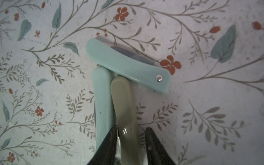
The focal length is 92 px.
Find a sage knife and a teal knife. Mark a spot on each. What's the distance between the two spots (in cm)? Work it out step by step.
Sage knife: pixel (122, 100), depth ≈ 9.6 cm
Teal knife: pixel (102, 92), depth ≈ 10.5 cm
Difference across the image ≈ 2.5 cm
Depth difference = 10.5 − 9.6 = 0.9 cm
Distance = √(difference across the image² + depth difference²) = √(2.5² + 0.9²) = 2.7 cm
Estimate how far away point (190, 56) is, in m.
0.09
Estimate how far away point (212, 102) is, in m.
0.09
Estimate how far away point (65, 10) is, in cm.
12.3
